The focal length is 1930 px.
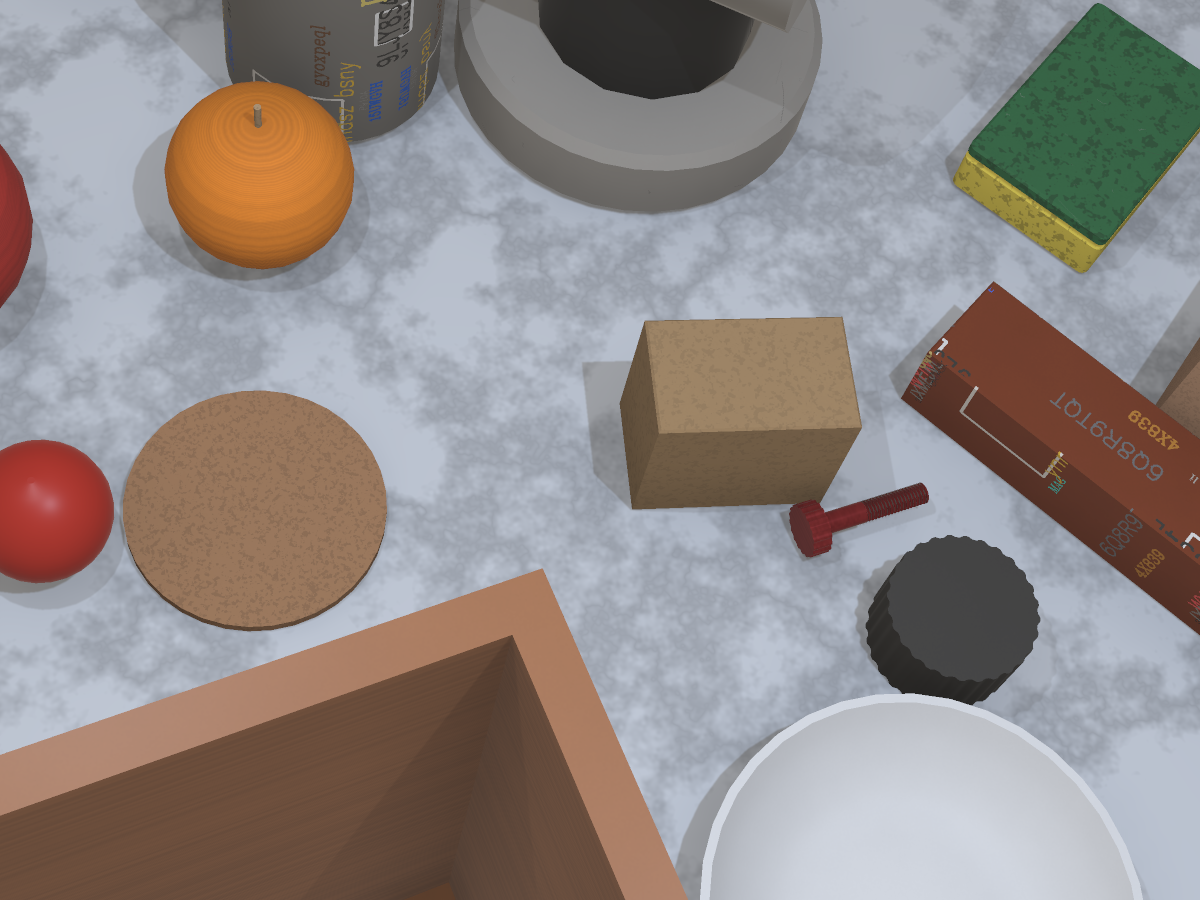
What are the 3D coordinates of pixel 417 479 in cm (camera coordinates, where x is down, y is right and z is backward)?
(1.0, -6.4, -67.1)

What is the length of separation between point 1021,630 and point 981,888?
86 mm

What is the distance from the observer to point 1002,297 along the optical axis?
27.31 inches

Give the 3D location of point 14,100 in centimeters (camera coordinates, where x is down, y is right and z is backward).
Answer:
(-13.0, -21.8, -71.9)

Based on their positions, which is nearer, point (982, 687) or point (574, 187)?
point (982, 687)

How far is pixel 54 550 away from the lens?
60.5 cm

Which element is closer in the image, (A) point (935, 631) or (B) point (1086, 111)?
(A) point (935, 631)

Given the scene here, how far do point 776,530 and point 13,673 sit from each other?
26.2cm

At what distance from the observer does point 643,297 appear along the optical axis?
0.717 metres

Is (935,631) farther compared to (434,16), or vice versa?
(434,16)

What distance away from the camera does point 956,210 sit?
0.754 m

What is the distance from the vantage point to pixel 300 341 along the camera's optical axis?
689mm

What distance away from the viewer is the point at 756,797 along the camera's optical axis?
0.617 metres

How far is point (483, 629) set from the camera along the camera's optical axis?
16.33 inches

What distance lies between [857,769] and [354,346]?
0.757 feet

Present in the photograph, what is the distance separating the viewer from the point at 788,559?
67.7 centimetres

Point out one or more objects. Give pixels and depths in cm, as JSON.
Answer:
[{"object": "ball", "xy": [51, 511], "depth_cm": 60.2}, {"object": "sponge", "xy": [1085, 137], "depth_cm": 74.4}]

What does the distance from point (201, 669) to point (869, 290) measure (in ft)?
0.938
